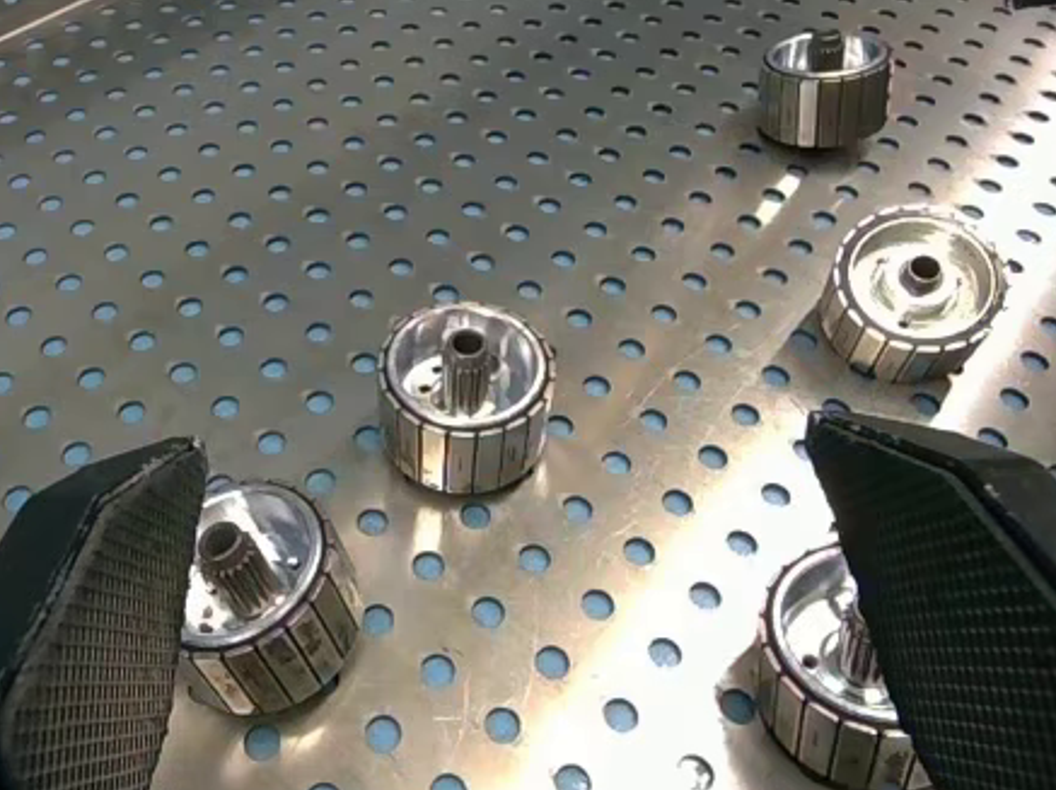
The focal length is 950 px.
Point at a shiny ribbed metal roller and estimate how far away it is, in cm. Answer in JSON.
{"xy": [825, 88], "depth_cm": 28.5}
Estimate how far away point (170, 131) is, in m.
0.307
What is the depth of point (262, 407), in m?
0.232
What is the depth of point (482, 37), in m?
0.347
